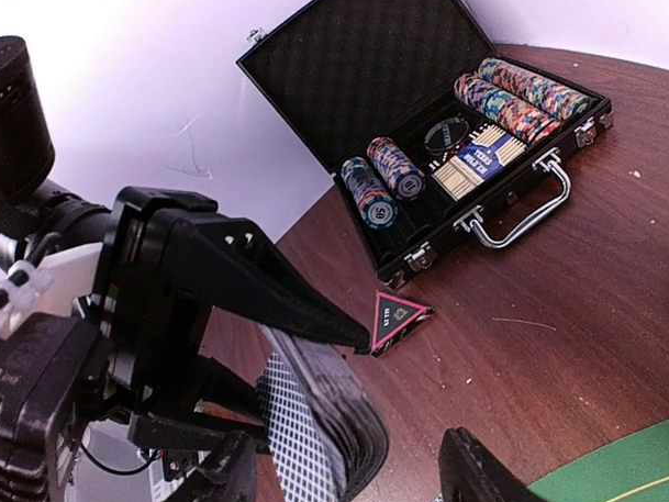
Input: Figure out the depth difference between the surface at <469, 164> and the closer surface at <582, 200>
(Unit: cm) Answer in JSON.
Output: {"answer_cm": 7.7}
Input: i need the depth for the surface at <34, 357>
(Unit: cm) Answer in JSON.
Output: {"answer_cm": 6.2}
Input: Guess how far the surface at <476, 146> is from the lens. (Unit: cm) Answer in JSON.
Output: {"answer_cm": 36.4}
